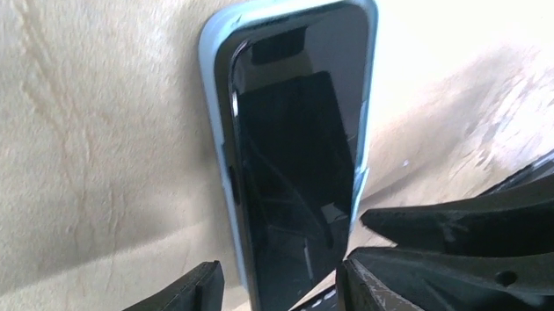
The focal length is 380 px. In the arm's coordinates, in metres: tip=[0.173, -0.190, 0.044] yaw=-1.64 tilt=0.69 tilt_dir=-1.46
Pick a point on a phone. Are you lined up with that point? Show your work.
Phone: at (287, 43)
Going straight down, the gripper lands at: (247, 233)
Error right in the image ≈ 0.025 m
Error up in the image ≈ 0.073 m
Image right, in the arm's axes = (cos(yaw), sin(yaw)) = (cos(-1.64), sin(-1.64)) = (-0.069, -0.998)
Image up, in the arm's axes = (-sin(yaw), cos(yaw)) = (0.998, -0.069)
Move = error right · image right + error up · image up = 0.025 · (-0.069, -0.998) + 0.073 · (0.998, -0.069) = (0.071, -0.030) m
Goal = tip + move = (0.173, -0.190) + (0.071, -0.030) = (0.244, -0.220) m
Distance to move = √(0.071² + (-0.030)²) = 0.077 m
Lined up (within 0.02 m)? 0.077 ≥ 0.02, so no
